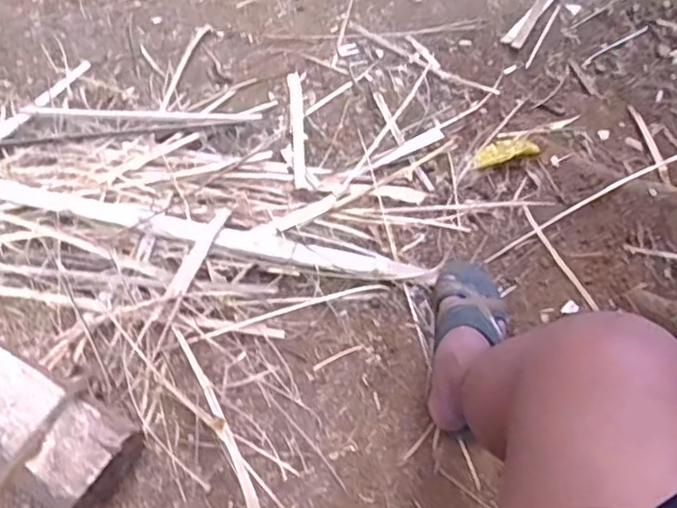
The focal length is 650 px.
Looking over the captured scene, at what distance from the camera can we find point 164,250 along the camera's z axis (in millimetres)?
1009

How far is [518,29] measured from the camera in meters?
1.407

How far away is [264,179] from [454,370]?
0.467 metres

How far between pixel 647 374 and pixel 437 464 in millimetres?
486

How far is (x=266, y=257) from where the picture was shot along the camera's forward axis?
1.004m

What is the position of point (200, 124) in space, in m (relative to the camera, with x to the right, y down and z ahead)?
(-0.246, -0.229, 1.131)

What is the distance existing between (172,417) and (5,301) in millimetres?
330

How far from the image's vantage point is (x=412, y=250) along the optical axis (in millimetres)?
1077

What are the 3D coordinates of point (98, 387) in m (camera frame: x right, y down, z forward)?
(-0.334, 0.186, 0.886)

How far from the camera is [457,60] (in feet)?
4.482

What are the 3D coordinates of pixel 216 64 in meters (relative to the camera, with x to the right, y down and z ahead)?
(-0.239, -0.372, 1.252)

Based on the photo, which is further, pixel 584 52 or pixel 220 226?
pixel 584 52

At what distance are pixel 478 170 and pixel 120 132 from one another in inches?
25.43

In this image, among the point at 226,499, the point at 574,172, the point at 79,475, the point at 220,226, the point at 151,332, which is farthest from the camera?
the point at 574,172

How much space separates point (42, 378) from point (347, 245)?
0.505 meters

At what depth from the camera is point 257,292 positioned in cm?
97.3

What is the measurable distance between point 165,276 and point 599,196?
2.441 feet

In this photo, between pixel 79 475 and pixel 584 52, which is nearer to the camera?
pixel 79 475

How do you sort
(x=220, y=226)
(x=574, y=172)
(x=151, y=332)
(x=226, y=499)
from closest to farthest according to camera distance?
(x=226, y=499)
(x=151, y=332)
(x=220, y=226)
(x=574, y=172)

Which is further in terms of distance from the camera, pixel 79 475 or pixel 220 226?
pixel 220 226

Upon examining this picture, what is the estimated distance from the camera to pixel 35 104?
1.156m

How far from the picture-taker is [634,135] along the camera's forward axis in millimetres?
1303

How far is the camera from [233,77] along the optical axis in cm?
123.4
